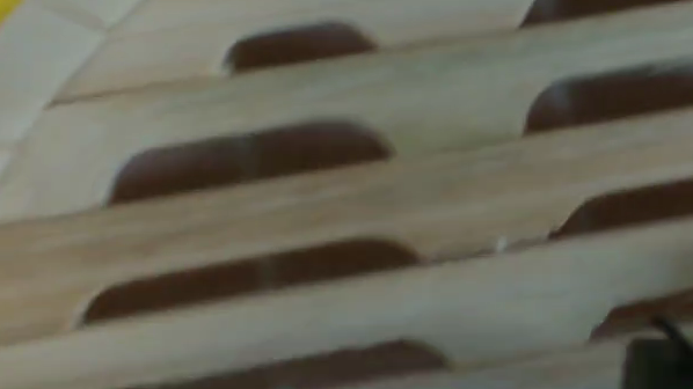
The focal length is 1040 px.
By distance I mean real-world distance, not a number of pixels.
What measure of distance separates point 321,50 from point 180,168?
0.023 metres

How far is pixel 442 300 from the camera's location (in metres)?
0.131

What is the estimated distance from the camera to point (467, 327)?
0.131 m

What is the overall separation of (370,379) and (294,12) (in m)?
0.047

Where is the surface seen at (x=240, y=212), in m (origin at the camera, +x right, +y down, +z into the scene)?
(-0.013, 0.002, 0.132)

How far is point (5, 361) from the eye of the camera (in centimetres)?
13.2

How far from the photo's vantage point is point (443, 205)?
5.14 inches

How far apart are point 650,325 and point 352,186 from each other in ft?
0.137

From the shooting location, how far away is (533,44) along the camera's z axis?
13.0cm

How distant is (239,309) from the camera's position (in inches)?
5.19

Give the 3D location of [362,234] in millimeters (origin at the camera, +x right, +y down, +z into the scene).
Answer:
(2, 5, 131)

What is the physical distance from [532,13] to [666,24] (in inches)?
0.68

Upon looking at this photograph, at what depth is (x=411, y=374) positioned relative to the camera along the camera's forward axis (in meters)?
0.131

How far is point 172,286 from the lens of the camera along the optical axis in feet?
0.433

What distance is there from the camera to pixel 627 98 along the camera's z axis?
0.429ft

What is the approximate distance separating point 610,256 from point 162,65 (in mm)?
61

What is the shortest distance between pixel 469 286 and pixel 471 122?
0.82 inches

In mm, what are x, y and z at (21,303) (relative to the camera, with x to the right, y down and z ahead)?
(-39, 13, 132)
